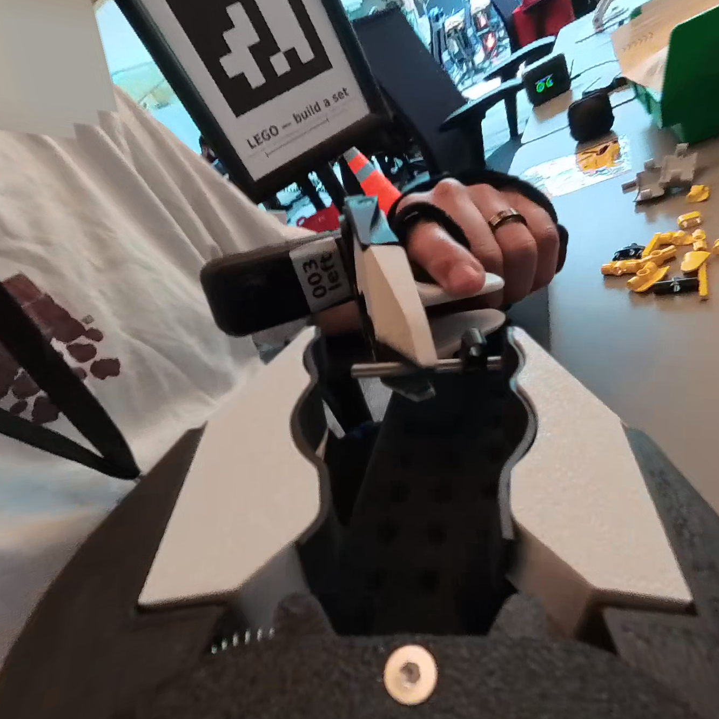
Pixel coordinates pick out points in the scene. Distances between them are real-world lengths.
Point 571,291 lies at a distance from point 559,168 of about 27.9 centimetres.
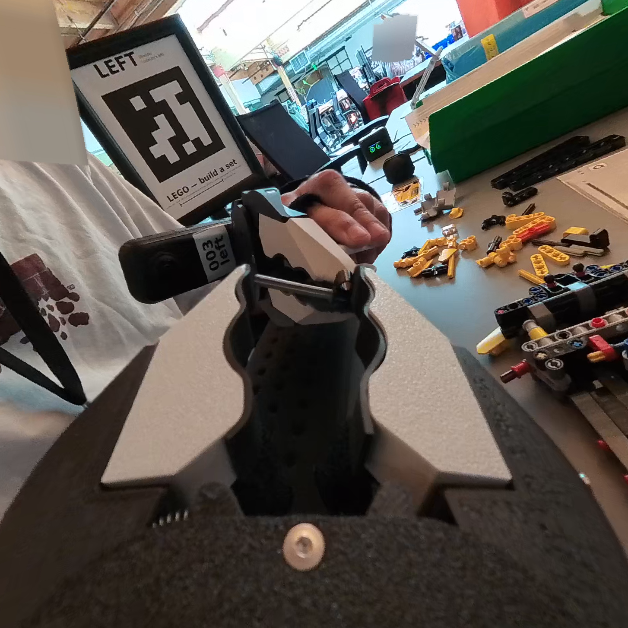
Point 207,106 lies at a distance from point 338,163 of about 62.4 centimetres.
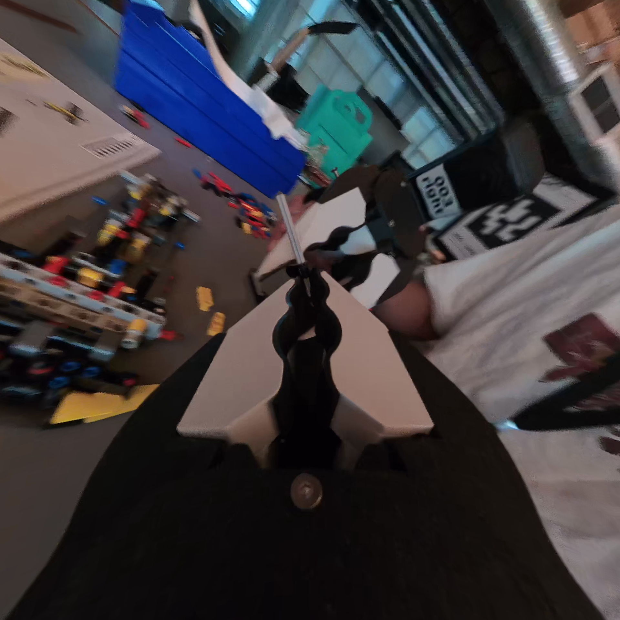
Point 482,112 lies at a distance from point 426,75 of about 135.7 centimetres.
